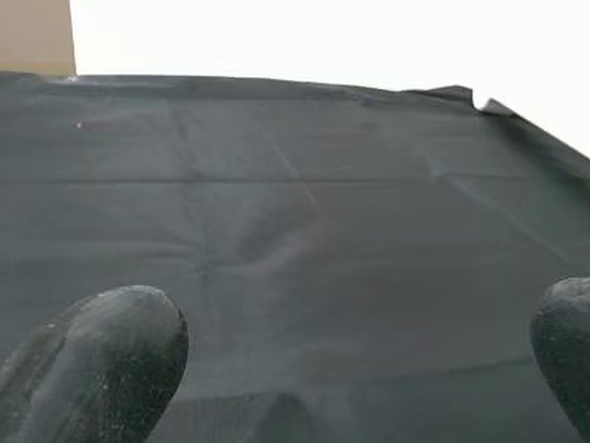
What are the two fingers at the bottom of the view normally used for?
Gripping and picking up objects
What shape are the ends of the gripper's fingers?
Rounded
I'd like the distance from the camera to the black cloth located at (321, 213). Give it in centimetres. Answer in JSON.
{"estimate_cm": 40}
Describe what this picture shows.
A dark, creased sheet covers a surface, with two dark rounded gripper fingertips at the bottom and a bright white background beyond a tan patch in the upper left corner.
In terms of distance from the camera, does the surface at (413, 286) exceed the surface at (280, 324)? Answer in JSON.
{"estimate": true}
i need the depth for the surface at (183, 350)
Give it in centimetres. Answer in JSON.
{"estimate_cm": 10}
